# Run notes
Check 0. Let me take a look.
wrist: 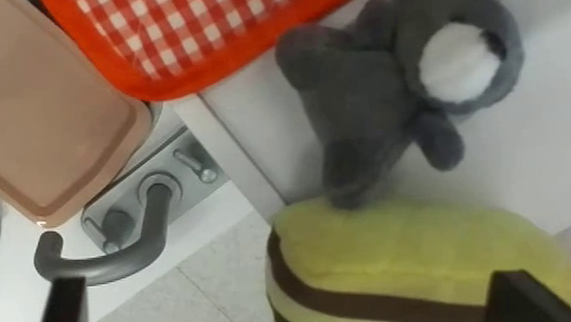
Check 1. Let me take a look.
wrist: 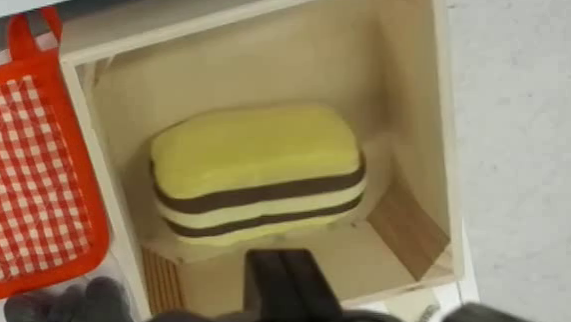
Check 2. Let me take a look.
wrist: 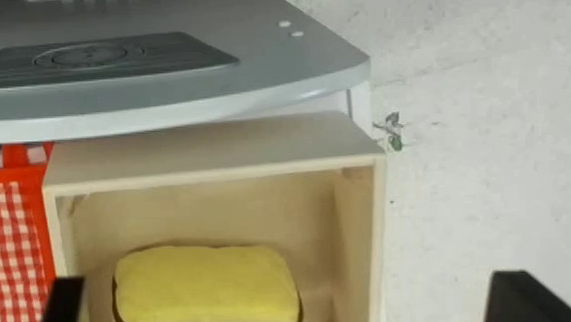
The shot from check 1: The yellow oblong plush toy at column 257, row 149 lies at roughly 298mm from the camera.
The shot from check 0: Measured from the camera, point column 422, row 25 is 201mm away.
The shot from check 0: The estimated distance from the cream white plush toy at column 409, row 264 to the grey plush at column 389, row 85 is 47mm.
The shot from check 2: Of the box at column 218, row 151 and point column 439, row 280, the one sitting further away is point column 439, row 280.
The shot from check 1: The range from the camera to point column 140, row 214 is 331mm.
